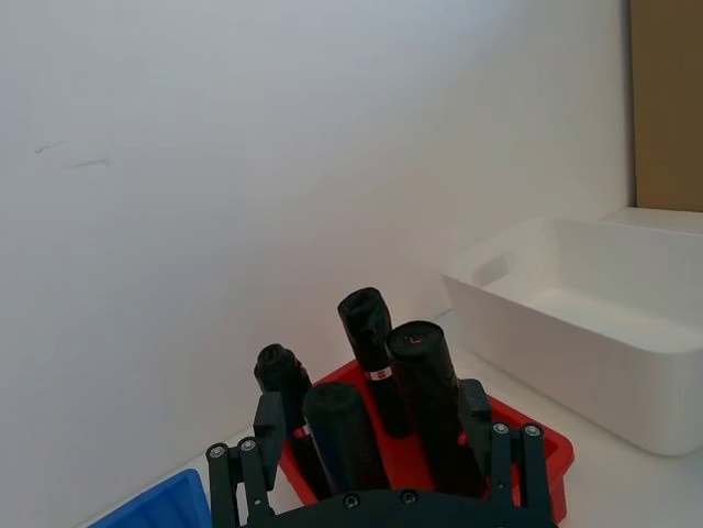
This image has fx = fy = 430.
* **pixel (x=294, y=212) depth (from camera):** 524 millimeters.
* **estimated 3D distance, pixel (x=278, y=495) to pixel (x=100, y=256):** 299 millimeters.
* **shallower of pixel (x=140, y=103) and pixel (x=483, y=18):** Pixel (x=140, y=103).
